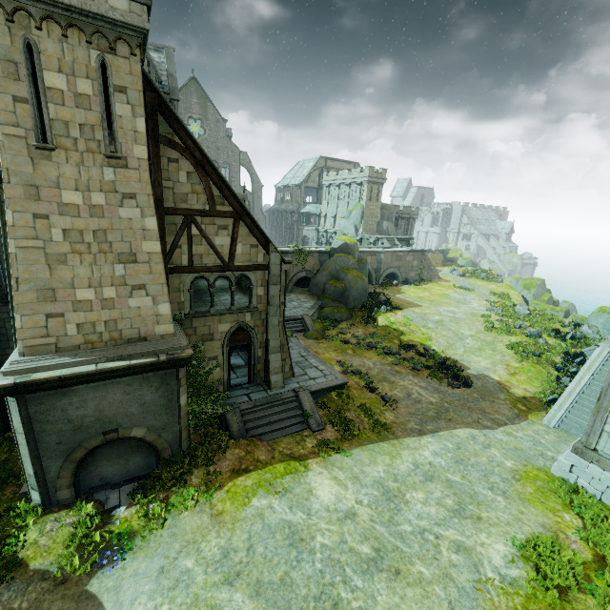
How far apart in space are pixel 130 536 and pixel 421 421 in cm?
1375

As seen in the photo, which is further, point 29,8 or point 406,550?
point 406,550

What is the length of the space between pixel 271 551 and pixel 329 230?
55916 millimetres

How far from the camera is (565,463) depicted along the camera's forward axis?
1269 centimetres

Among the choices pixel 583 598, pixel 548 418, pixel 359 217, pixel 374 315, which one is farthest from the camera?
pixel 359 217

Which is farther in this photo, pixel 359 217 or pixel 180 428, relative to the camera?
pixel 359 217

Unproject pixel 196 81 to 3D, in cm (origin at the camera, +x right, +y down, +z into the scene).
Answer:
(-1904, -3934, 5369)

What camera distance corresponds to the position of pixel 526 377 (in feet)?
71.0

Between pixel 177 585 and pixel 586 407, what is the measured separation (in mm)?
20661

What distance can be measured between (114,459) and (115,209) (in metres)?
8.98

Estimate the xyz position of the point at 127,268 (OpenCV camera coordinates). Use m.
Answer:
(-5.83, -1.20, 10.00)

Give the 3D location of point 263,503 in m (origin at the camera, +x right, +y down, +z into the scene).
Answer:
(-1.47, 7.03, 10.80)

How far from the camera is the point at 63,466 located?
33.3 feet

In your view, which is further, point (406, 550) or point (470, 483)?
point (470, 483)

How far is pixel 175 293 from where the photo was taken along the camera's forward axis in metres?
13.3

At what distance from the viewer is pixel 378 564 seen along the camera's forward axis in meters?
9.14

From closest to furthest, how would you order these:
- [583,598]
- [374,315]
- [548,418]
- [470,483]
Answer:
[583,598], [470,483], [548,418], [374,315]

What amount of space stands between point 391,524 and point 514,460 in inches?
295

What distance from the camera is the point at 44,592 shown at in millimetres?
8141

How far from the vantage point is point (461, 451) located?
568 inches

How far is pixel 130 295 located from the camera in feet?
33.5

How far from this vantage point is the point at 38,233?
28.7 feet

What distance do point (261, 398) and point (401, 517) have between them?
781 cm
